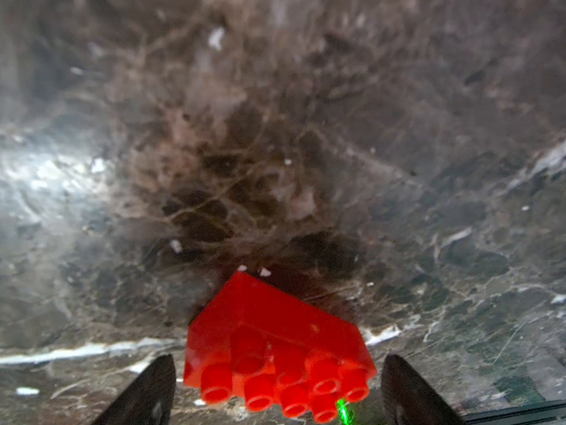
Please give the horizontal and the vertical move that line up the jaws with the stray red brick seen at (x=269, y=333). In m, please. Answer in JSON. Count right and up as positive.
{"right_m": -0.002, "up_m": 0.023}
